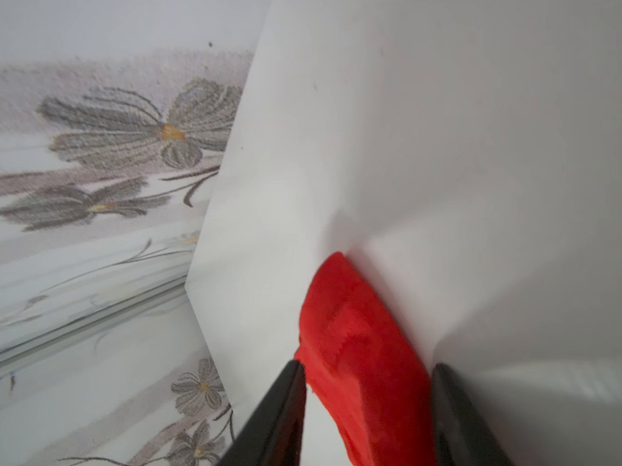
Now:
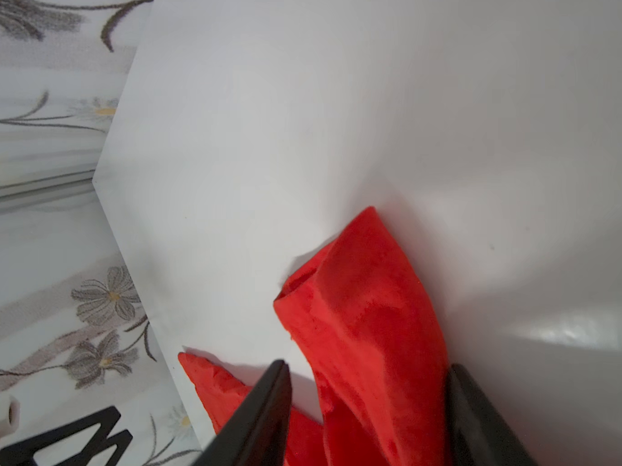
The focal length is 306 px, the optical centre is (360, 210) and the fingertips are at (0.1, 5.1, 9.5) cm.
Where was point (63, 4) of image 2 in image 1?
[158, 193]
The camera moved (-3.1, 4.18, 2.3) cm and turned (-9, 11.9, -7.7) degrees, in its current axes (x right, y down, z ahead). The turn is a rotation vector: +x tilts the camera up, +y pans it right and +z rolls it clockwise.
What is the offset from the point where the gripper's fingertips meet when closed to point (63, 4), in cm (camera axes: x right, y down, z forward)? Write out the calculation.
Same point in image 1: (158, 193)
Lens distortion: small, but non-square pixels can throw off triangulation
Depth ≈ 18.8 cm
Right of the camera ≈ -18.4 cm
Down from the camera ≈ -11.8 cm
Offset = (right, down, depth) − fingertips = (-18.4, -11.8, 18.8) − (0.1, 5.1, 9.5) = (-18.5, -16.9, 9.3) cm
Between the fingers? no
